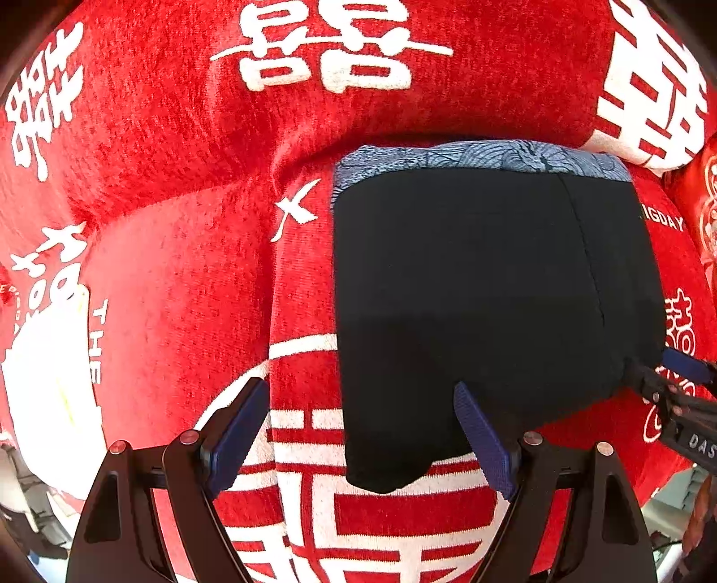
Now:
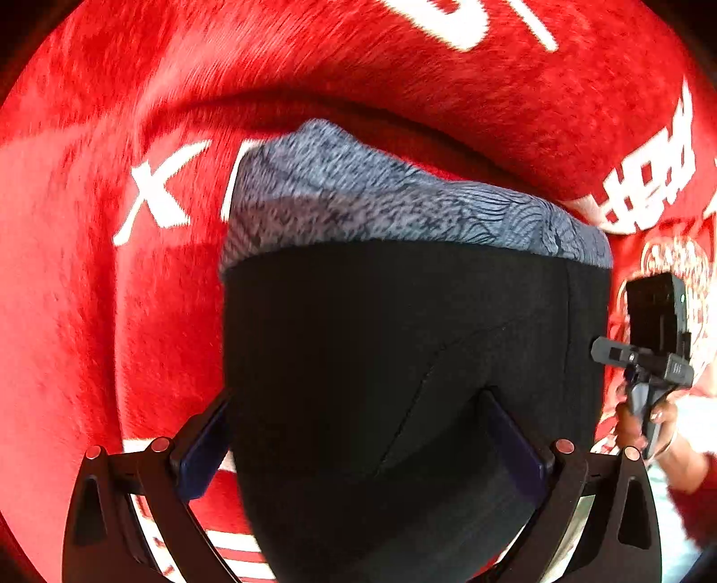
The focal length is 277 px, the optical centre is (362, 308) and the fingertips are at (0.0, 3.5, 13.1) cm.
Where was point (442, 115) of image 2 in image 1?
[430, 122]
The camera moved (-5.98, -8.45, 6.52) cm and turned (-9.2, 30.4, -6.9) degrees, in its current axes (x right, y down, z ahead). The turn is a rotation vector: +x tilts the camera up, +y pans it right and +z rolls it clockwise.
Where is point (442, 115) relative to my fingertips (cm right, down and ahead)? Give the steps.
Same point in image 1: (430, 122)
Lens distortion: too large to triangulate
Estimated depth: about 11.8 cm
Right of the camera: about 4.3 cm
Down from the camera: about -10.4 cm
Offset = (right, down, depth) - fingertips = (4.3, -10.4, 11.8) - (0.0, 3.5, 13.1) = (4.3, -13.9, -1.3) cm
Between the fingers? no
